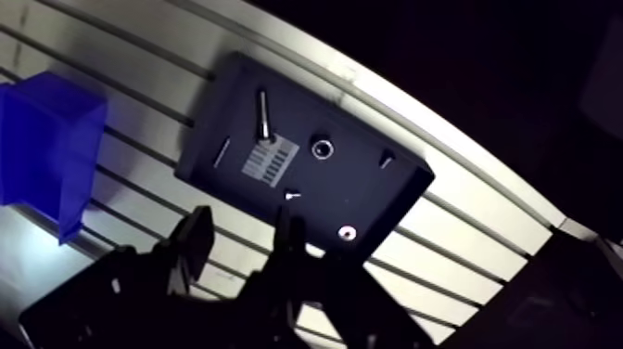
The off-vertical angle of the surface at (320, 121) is 90°.
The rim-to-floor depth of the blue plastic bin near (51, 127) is 7 cm.
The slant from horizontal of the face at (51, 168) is 2°.
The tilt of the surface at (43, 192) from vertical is 32°.
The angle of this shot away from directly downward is 27°.
